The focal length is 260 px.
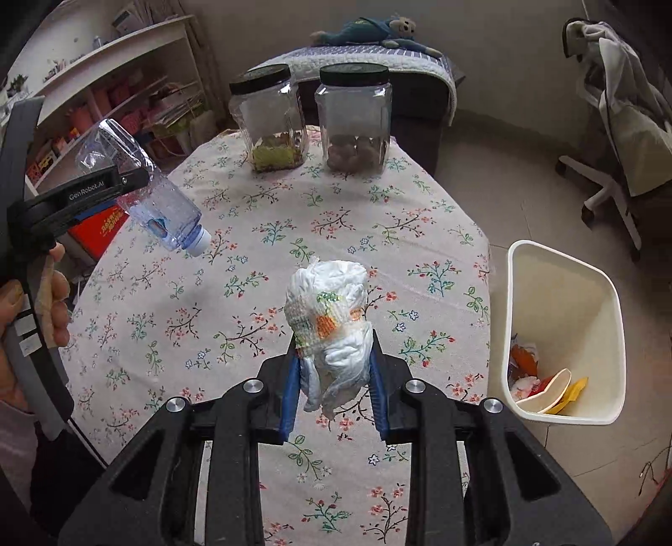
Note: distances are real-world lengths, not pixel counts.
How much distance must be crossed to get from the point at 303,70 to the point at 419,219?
1.655 ft

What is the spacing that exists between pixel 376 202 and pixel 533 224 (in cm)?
62.8

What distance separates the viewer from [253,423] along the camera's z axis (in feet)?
0.216

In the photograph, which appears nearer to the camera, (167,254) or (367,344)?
(367,344)

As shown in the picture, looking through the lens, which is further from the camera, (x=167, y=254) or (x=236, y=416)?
(x=167, y=254)

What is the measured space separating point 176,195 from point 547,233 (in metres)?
0.897

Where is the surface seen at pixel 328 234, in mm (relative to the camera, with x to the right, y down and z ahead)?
(-9, -47, 302)

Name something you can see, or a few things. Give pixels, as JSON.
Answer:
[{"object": "cream waste bin", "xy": [605, 303]}, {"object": "office chair", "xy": [618, 125]}, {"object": "blue stuffed toy", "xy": [370, 33]}]

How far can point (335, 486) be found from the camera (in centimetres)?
15.9

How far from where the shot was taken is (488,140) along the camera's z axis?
900 millimetres

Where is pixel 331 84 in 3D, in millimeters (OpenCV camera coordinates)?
(-7, -235, 258)

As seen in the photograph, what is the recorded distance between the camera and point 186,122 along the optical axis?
934 mm

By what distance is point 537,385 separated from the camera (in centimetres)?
31.0

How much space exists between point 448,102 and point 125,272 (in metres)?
0.708

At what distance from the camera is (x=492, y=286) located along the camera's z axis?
0.266 metres

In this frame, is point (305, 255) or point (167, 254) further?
point (167, 254)

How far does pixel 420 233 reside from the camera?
0.952ft

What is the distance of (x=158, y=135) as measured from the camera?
2.999 feet
